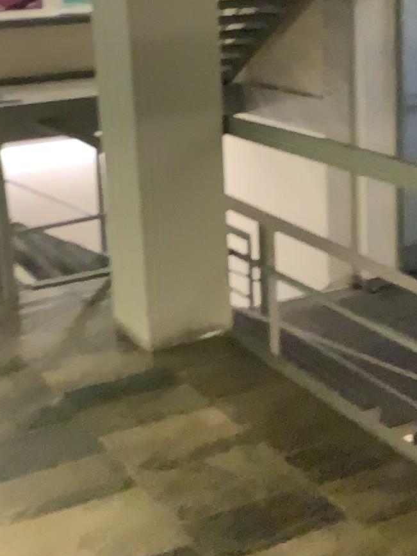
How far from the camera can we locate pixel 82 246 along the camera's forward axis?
487cm

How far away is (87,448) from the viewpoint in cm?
334

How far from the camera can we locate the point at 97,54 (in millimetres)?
3984

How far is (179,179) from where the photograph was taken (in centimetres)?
392

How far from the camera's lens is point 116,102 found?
396cm

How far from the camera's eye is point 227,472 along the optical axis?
314 cm

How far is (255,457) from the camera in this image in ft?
10.5

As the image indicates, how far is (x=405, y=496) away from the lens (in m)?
2.94

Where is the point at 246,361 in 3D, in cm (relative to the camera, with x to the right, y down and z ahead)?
(14, 31, 394)

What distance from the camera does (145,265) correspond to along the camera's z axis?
4.01 meters
